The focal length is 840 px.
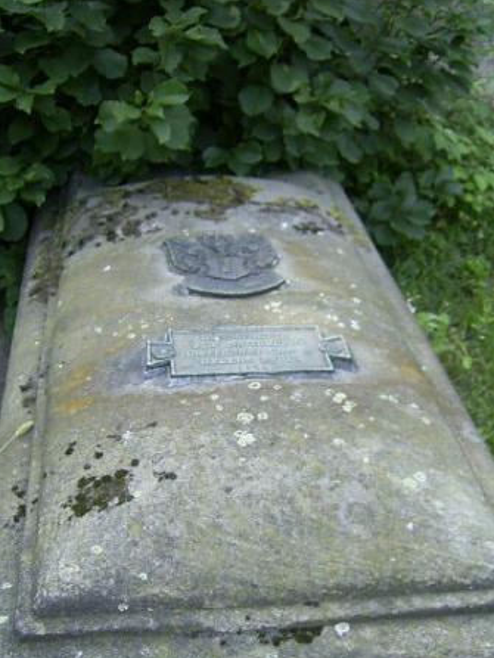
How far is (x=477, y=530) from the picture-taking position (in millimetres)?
1565

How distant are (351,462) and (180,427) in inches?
13.8

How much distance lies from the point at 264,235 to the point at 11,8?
95cm

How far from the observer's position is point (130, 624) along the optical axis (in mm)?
1396

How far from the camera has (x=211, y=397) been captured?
1782 mm

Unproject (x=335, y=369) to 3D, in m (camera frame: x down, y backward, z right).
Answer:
(0.09, -1.89, 0.20)

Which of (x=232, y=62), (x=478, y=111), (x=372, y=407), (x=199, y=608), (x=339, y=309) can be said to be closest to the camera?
(x=199, y=608)

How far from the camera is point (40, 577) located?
4.76ft

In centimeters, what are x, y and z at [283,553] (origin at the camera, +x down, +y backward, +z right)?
(40, -149, 7)

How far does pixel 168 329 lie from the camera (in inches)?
78.3

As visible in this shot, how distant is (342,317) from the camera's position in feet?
6.84

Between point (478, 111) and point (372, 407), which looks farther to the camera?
point (478, 111)

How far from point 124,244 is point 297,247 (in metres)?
0.49

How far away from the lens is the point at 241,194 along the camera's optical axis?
2711 millimetres

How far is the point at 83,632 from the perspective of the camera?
1390mm

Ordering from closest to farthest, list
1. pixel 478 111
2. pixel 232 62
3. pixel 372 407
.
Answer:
pixel 372 407 < pixel 232 62 < pixel 478 111

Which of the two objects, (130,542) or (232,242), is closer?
(130,542)

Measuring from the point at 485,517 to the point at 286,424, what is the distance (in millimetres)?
425

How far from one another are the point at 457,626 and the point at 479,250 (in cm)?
262

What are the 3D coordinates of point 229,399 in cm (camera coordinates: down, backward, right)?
(15, -177, -4)

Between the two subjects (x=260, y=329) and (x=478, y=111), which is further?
(x=478, y=111)

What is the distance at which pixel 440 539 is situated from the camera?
1.53m

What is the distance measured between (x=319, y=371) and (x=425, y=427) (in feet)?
0.85
